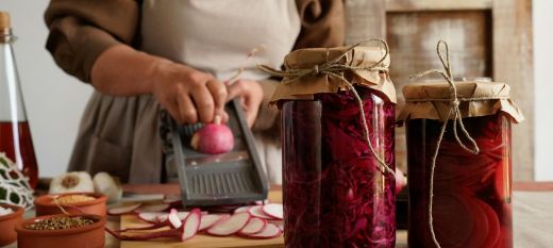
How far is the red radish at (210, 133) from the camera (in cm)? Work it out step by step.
Edge pixels: (198, 151), (229, 127)
True size ≈ 6.1 cm
Apparent size = sqrt((229 - 198)^2 + (151 - 127)^2) = 39 px
Focal length ≈ 570 px
Distance = focal length * true size / apparent size = 570 * 6.1 / 39 = 89.2 cm
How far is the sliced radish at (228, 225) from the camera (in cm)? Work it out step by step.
Edge pixels: (209, 234), (248, 213)
True size ≈ 5.3 cm
Apparent size = sqrt((248 - 209)^2 + (234 - 213)^2) = 44 px
Distance = focal length * true size / apparent size = 570 * 5.3 / 44 = 68.7 cm
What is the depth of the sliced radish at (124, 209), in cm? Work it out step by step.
Edge pixels: (107, 211), (141, 204)
True size ≈ 4.9 cm
Apparent size = sqrt((141 - 107)^2 + (211 - 204)^2) = 35 px
Distance = focal length * true size / apparent size = 570 * 4.9 / 35 = 79.8 cm
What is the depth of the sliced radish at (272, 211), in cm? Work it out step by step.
Edge pixels: (261, 209), (283, 209)
True size ≈ 2.8 cm
Apparent size = 283 - 261 = 22 px
Distance = focal length * true size / apparent size = 570 * 2.8 / 22 = 72.5 cm
